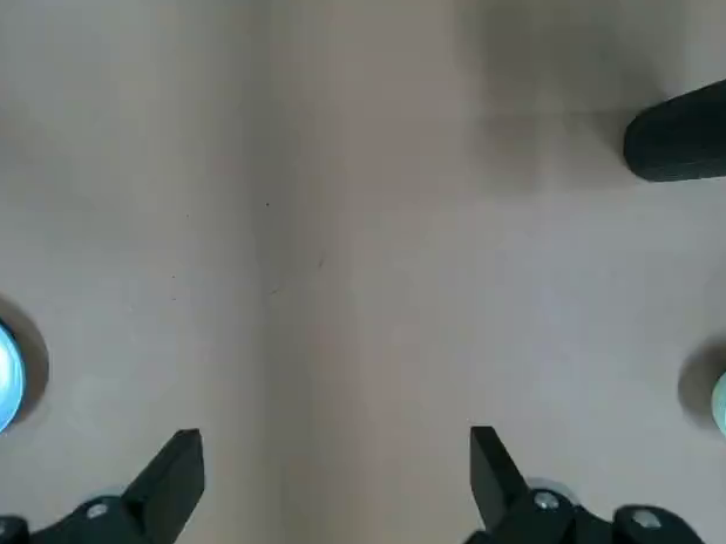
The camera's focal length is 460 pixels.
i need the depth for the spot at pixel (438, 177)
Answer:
~579 millimeters
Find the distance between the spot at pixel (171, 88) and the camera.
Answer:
~562 millimeters
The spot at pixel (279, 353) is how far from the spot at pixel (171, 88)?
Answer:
~362 millimeters
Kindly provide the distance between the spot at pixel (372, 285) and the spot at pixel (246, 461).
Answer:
~296 millimeters
